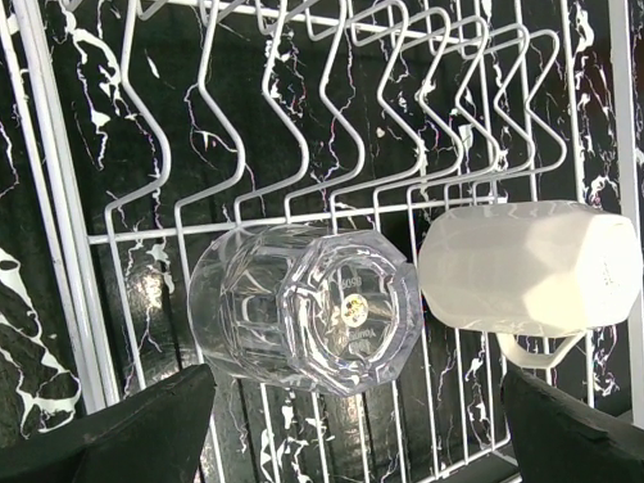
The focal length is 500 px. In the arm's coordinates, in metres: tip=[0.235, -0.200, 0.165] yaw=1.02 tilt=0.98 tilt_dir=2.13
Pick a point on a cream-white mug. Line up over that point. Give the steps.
Cream-white mug: at (531, 270)
Going straight down, the gripper lands at: (295, 358)
Offset right in the image: about 0.135 m
Offset up in the image: about 0.038 m
Image right, in the arm's axes = (cos(yaw), sin(yaw)) = (cos(1.02), sin(1.02)) = (0.523, 0.852)
Image up, in the arm's axes = (-sin(yaw), cos(yaw)) = (-0.852, 0.523)
Move = offset right * image right + offset up * image up = 0.135 * (0.523, 0.852) + 0.038 * (-0.852, 0.523) = (0.038, 0.135) m
Goal = tip + move = (0.235, -0.200) + (0.038, 0.135) = (0.273, -0.065) m
Distance to move = sqrt(0.038^2 + 0.135^2) = 0.140 m
Lined up before the move (within 0.02 m)? 0.140 >= 0.02, so no
